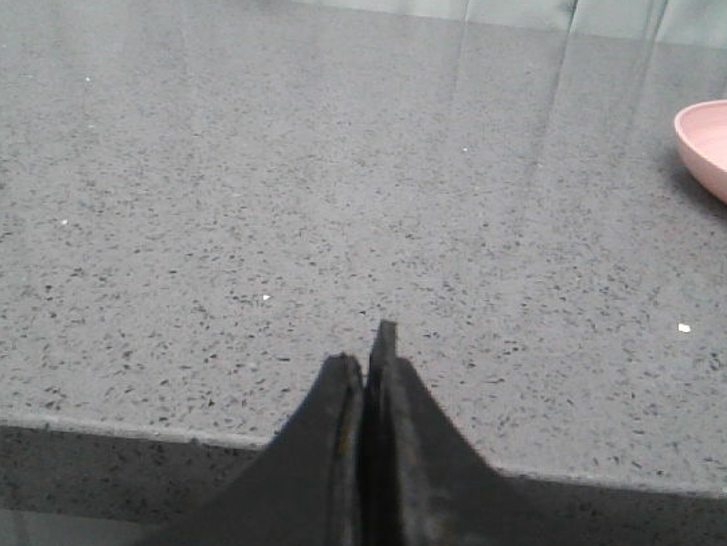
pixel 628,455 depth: 19.4 cm
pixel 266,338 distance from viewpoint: 22.5 cm
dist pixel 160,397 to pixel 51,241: 10.7 cm
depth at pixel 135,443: 18.6 cm
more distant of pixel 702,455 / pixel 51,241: Pixel 51,241
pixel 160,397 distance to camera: 19.8 cm
